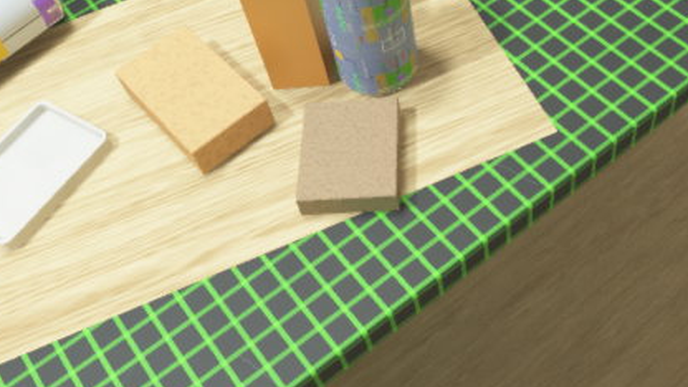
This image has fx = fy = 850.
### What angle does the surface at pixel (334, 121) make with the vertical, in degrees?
90 degrees.

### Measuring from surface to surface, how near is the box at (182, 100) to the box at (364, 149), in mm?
28 millimetres.

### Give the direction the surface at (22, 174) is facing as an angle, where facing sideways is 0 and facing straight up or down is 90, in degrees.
90 degrees.

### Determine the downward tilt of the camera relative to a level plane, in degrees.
56 degrees.

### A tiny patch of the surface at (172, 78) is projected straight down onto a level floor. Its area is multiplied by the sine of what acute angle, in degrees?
90 degrees.

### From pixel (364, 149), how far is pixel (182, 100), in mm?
153 millimetres.

